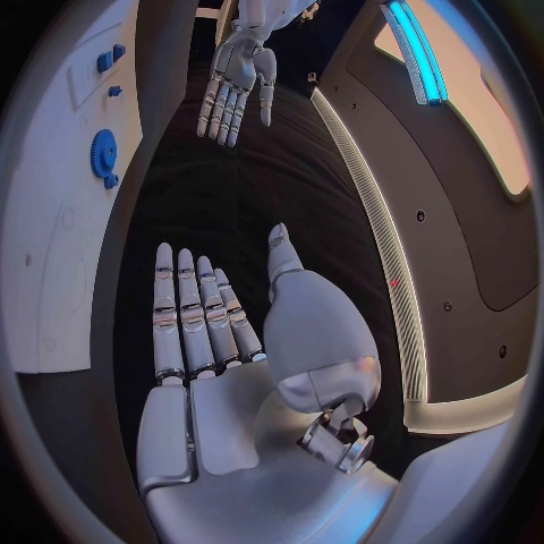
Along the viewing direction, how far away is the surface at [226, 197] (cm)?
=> 69.2 centimetres
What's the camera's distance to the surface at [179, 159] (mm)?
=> 673 millimetres
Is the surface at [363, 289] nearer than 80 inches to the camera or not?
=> yes
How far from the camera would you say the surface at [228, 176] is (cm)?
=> 74.3 centimetres
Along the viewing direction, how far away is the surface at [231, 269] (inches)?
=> 23.1 inches
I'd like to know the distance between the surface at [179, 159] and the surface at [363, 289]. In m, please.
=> 1.247 metres
